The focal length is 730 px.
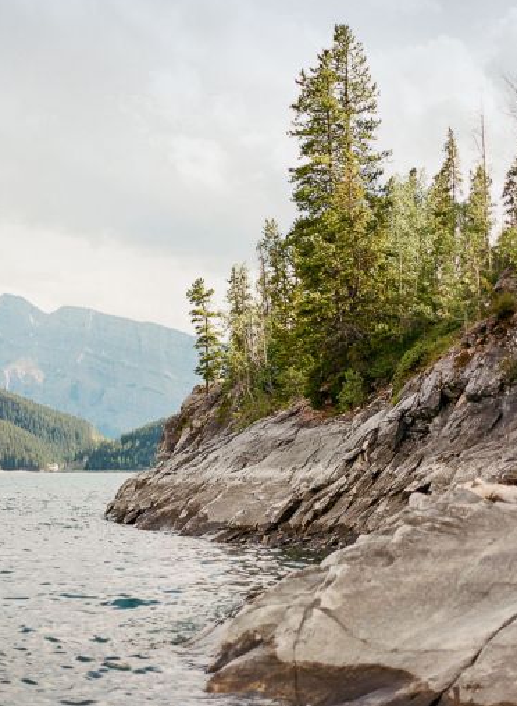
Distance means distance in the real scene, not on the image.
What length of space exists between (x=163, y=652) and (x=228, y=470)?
1073 inches

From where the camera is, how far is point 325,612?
38.3ft

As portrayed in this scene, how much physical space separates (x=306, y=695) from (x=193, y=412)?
217ft

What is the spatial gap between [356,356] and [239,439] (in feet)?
31.4

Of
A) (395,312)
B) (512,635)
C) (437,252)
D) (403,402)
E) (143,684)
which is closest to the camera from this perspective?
(512,635)

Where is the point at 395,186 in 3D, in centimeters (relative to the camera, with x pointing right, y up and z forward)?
(1060, 1288, 5645)

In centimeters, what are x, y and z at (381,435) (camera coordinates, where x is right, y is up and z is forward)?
(538, -361, 3228)

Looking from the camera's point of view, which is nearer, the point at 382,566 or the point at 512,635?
the point at 512,635

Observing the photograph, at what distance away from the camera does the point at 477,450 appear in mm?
27032

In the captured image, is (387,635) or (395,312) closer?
(387,635)

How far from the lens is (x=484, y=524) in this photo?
40.5 ft

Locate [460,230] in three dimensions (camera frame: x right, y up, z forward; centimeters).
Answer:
(1817, 1107, 6580)

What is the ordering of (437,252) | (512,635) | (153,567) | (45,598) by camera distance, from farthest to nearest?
(437,252) → (153,567) → (45,598) → (512,635)

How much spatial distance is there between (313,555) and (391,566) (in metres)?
15.9

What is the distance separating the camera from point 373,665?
34.6 ft

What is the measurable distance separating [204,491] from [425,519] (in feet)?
95.8

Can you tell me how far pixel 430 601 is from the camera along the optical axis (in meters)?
11.3

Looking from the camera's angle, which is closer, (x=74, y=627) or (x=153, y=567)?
(x=74, y=627)

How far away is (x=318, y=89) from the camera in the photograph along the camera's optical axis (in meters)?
49.2

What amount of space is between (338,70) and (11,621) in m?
44.5

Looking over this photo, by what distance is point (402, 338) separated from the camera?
42094mm

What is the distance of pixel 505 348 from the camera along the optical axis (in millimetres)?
29684

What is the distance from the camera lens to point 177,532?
38.4 m
